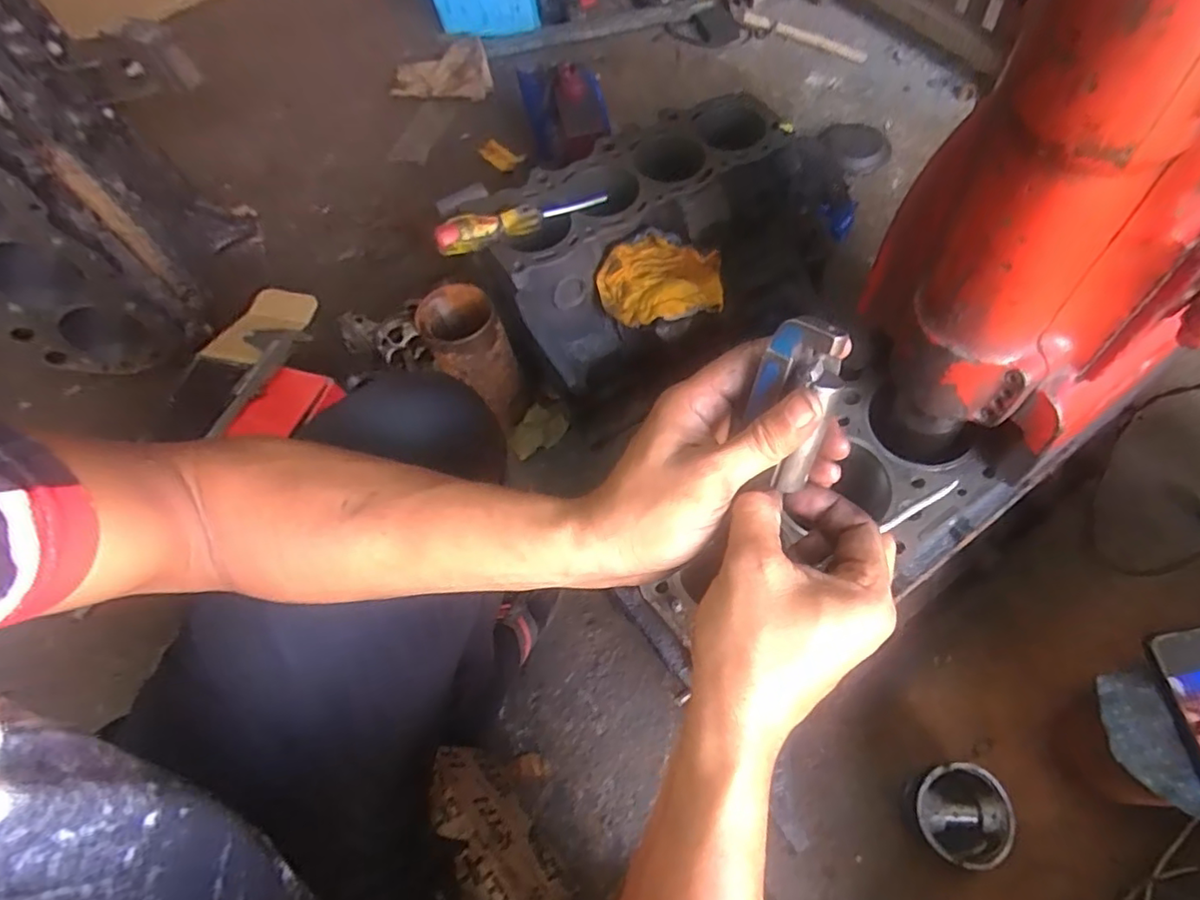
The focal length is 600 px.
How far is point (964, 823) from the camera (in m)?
0.599
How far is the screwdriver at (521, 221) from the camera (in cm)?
67.9
